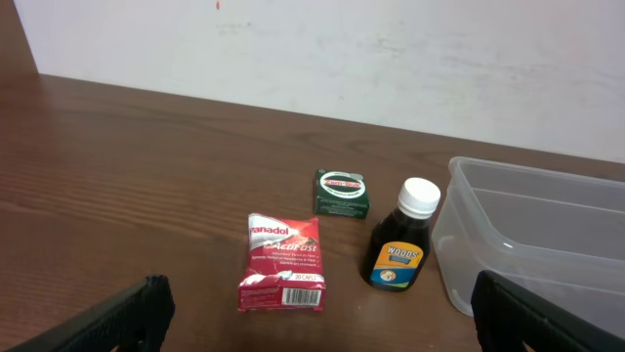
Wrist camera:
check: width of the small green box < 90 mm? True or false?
true
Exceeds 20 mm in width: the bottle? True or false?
true
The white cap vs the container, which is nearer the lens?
white cap
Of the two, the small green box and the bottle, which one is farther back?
small green box
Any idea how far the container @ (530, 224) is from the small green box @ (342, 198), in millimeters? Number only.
219
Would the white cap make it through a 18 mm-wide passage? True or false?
false
